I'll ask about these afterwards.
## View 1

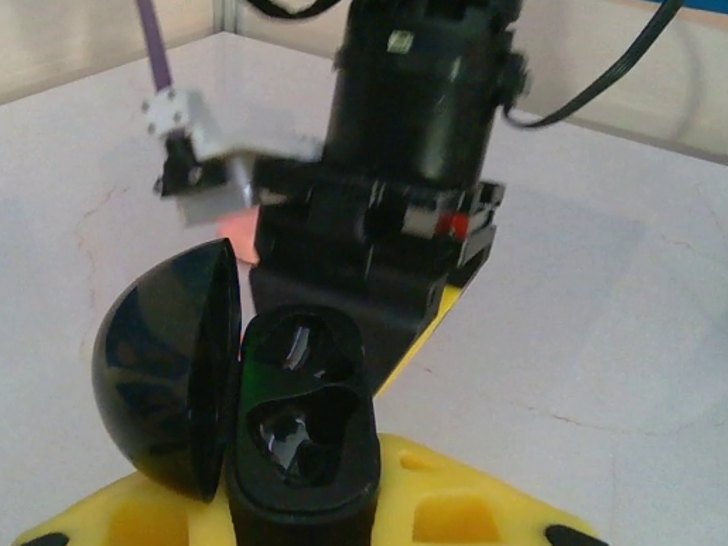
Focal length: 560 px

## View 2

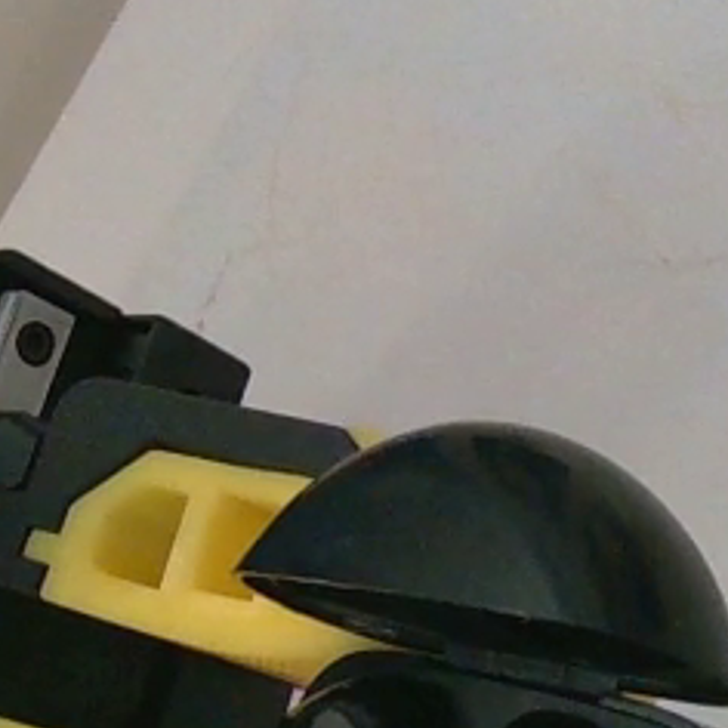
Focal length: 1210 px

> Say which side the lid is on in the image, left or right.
right
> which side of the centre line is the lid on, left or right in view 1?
left
